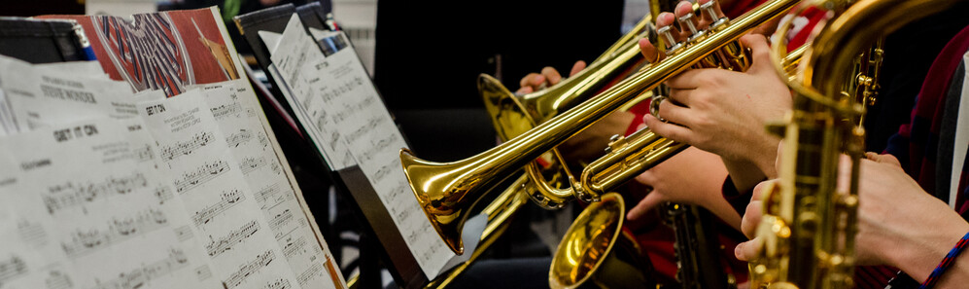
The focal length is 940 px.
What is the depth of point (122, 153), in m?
0.600
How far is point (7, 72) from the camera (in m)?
0.556
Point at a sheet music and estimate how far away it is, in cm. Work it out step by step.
Position in the image: (359, 132)
Edge pixels: (289, 23), (442, 267)
Apparent span = √((442 − 289)² + (267 − 23)²) = 288 px
Physical span ≈ 29.0 cm
Depth = focal length × physical span / apparent span = 940 × 29.0 / 288 = 94.7 cm
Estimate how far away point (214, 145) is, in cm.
70.4
